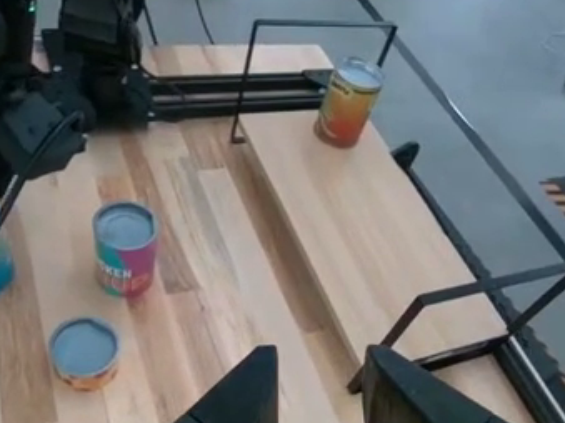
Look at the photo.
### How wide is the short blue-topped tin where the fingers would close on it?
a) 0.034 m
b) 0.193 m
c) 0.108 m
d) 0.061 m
d)

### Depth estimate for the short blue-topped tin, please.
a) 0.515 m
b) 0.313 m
a)

